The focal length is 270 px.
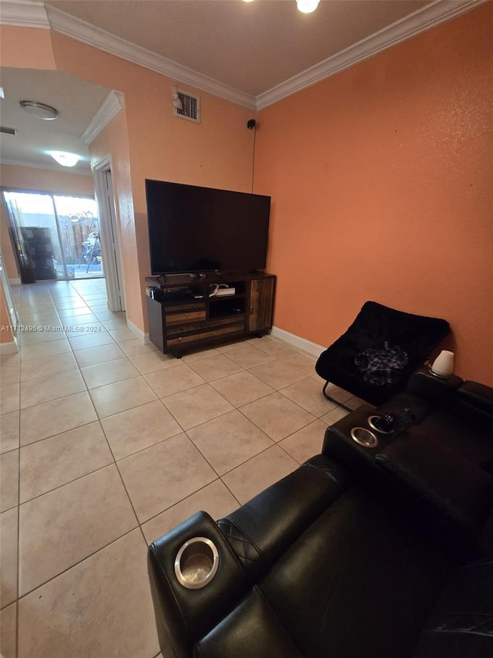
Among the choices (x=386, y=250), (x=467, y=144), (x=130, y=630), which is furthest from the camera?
(x=386, y=250)

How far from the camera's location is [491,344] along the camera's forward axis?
182 cm

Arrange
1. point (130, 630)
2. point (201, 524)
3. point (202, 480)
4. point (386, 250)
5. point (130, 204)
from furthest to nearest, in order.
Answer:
point (130, 204), point (386, 250), point (202, 480), point (130, 630), point (201, 524)

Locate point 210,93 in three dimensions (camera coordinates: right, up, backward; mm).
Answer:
(-378, 2476, -2803)

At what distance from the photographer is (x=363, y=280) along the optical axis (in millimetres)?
2457

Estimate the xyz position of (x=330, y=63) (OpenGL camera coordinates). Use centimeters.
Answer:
(73, 231, -232)

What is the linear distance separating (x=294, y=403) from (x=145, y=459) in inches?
46.4

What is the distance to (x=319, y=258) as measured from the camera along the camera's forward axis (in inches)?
110

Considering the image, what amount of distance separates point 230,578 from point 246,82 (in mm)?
3773

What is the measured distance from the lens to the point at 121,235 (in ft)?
10.7

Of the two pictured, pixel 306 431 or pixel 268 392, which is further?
pixel 268 392

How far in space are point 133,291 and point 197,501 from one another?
8.30 feet

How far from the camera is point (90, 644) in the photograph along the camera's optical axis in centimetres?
90

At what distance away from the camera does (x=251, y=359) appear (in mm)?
2932

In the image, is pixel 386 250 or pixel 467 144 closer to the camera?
pixel 467 144

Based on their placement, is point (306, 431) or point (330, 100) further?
point (330, 100)

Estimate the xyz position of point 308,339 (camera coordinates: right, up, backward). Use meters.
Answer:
(0.72, -0.13, -3.09)

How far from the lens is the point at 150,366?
2.68 meters

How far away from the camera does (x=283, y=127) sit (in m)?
2.90

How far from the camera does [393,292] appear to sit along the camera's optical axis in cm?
227

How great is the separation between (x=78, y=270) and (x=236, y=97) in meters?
6.03

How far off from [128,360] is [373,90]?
10.6ft

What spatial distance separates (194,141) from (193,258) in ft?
4.19
